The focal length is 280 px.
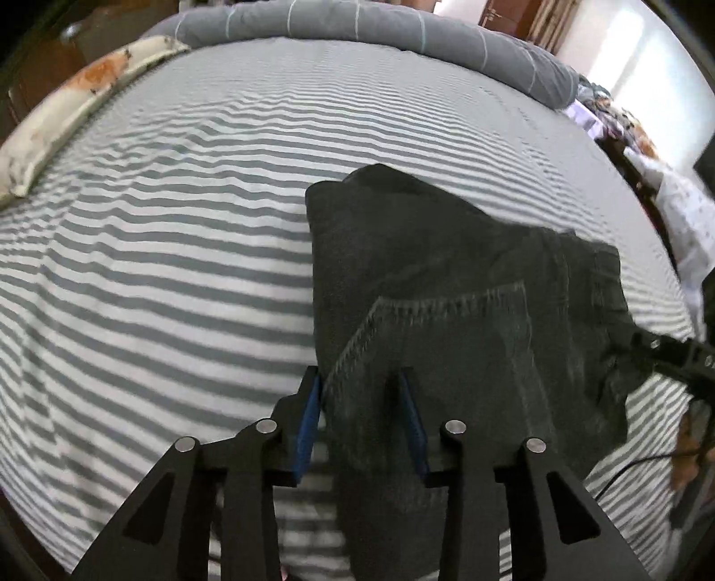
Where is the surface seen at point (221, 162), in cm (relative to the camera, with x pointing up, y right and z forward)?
(12.1, -11.8, 19.4)

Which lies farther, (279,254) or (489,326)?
(279,254)

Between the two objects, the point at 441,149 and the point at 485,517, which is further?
the point at 441,149

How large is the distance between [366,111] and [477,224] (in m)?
0.21

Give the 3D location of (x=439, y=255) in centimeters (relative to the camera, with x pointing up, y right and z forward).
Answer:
(2.6, 4.4, 14.5)

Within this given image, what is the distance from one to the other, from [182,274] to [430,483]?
169 millimetres

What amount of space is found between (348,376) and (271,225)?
4.53 inches

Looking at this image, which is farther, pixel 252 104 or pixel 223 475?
pixel 252 104

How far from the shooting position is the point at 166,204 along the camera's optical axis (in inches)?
6.55

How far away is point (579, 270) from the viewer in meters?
0.16

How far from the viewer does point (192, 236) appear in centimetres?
15.9

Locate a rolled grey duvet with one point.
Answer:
(357,22)

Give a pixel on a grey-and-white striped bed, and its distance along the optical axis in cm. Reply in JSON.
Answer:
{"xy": [156, 267], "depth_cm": 14.4}

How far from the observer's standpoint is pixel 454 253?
5.84 inches

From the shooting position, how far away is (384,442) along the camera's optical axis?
0.343 feet

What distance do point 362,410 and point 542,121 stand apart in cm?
76.0

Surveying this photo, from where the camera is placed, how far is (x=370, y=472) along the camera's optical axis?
0.327ft

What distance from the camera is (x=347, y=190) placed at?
0.16m

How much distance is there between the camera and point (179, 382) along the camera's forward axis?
0.12 m
